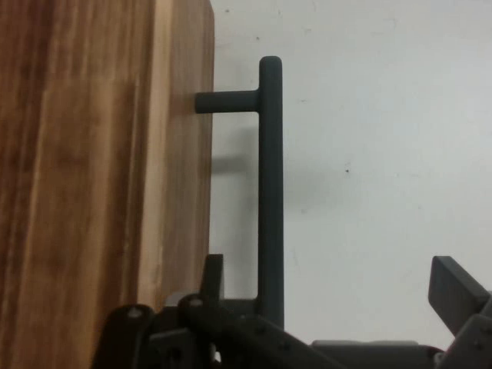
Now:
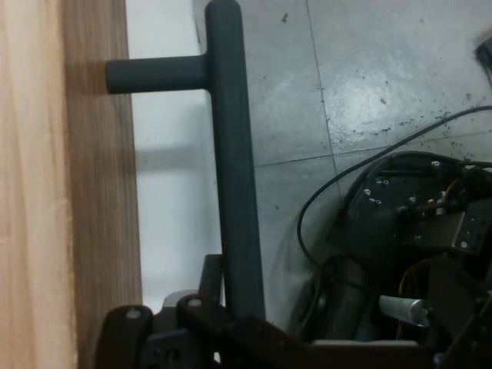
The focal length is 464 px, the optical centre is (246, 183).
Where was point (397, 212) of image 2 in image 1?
out of view
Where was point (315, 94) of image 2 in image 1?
out of view
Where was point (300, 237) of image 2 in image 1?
out of view
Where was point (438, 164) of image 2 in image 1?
out of view
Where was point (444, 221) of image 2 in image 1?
out of view
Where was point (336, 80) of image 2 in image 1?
out of view
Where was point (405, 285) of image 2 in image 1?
out of view
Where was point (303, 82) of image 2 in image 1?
out of view
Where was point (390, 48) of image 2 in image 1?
out of view
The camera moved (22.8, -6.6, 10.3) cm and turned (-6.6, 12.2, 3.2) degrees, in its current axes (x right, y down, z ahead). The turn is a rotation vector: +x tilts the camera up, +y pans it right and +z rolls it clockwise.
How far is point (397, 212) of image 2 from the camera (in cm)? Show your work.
Same point in image 1: out of view, so can't triangulate
Depth by eye ≈ 66.5 cm
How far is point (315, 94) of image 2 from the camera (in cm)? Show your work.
Same point in image 1: out of view, so can't triangulate
Depth by eye ≈ 81.9 cm
